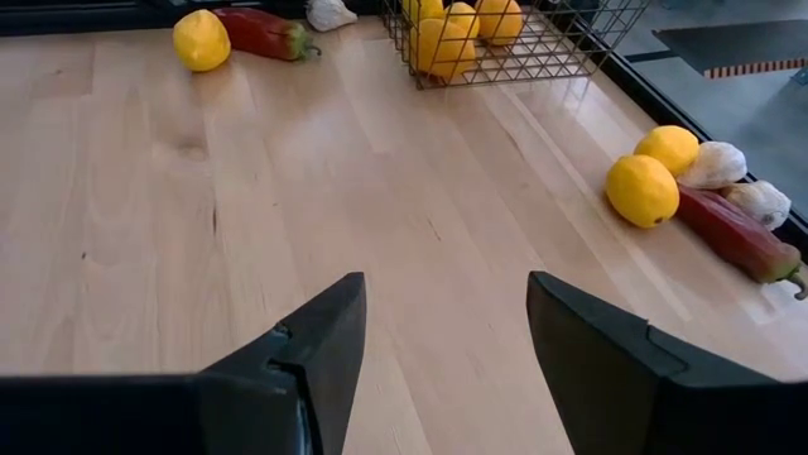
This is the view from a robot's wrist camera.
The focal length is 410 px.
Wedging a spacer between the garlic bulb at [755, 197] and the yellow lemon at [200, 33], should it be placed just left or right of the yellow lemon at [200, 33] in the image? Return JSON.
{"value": "right"}

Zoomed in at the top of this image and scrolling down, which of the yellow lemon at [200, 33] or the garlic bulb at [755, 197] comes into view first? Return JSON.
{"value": "the yellow lemon"}

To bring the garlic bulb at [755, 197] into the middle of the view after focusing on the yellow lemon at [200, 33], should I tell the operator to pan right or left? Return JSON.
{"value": "right"}

